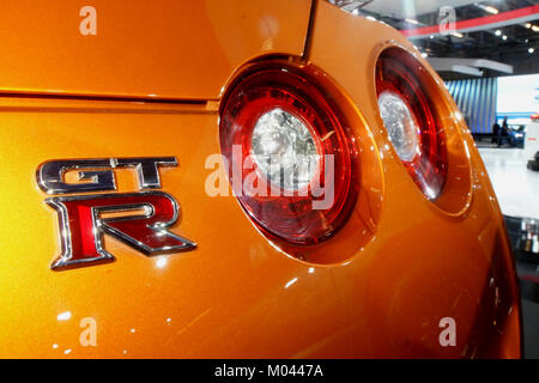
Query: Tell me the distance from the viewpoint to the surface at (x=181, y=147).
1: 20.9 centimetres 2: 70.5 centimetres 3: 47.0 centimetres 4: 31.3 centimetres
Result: 3
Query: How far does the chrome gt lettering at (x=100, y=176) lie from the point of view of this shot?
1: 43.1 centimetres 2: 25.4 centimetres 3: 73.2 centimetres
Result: 1
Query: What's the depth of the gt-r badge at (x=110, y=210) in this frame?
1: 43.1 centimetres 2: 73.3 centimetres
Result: 1
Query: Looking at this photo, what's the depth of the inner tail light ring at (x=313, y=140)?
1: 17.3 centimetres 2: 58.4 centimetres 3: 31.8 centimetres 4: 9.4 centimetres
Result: 2
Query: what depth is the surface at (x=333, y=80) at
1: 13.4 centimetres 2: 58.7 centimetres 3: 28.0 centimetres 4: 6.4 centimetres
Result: 2
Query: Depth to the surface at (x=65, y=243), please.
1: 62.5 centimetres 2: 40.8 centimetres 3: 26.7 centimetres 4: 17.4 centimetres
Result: 2
